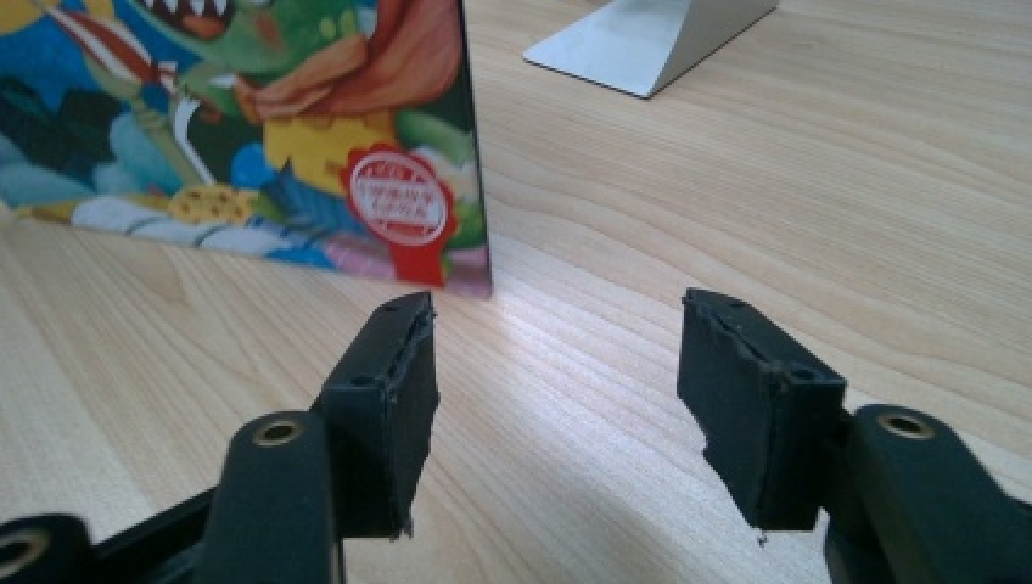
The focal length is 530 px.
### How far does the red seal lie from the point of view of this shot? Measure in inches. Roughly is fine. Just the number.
6

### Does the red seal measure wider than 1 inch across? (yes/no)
Yes.

